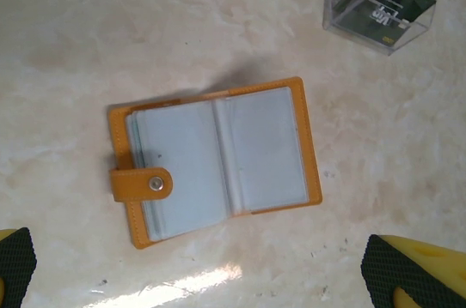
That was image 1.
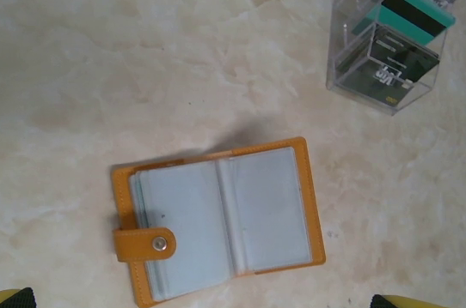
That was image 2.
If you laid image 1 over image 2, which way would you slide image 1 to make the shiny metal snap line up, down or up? down
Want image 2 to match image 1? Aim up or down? down
